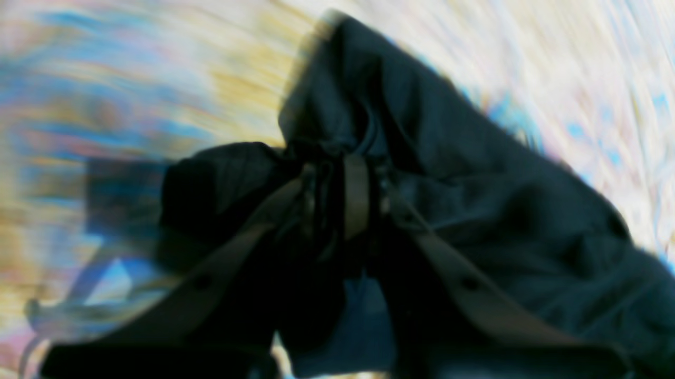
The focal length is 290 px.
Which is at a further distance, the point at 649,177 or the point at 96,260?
the point at 649,177

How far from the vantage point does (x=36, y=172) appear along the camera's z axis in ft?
0.39

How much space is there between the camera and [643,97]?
0.707 ft

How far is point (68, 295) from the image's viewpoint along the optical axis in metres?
0.12

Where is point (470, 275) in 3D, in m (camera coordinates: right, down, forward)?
(0.030, 0.020, 0.068)

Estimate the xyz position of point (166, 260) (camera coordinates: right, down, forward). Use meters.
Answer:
(-0.080, 0.031, 0.129)

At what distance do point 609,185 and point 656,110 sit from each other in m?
0.08

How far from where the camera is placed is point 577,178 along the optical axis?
18.9 cm

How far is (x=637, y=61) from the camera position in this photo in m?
0.21

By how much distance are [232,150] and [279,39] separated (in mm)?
62

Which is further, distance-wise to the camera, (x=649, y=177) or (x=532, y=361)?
(x=649, y=177)

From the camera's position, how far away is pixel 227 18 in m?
0.14

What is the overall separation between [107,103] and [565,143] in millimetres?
267

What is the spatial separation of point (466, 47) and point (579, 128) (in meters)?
0.10

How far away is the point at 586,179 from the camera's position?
0.20m

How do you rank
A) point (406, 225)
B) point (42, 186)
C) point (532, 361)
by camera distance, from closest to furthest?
point (532, 361)
point (406, 225)
point (42, 186)

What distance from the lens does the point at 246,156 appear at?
4.95 inches

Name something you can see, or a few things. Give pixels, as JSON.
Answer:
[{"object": "t-shirt", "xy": [473, 185]}]
